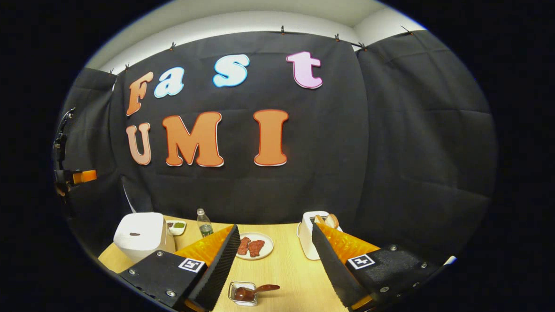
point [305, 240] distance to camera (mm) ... 475
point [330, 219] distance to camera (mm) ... 449
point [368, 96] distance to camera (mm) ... 677
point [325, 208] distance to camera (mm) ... 768
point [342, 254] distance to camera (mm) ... 74
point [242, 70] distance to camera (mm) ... 614
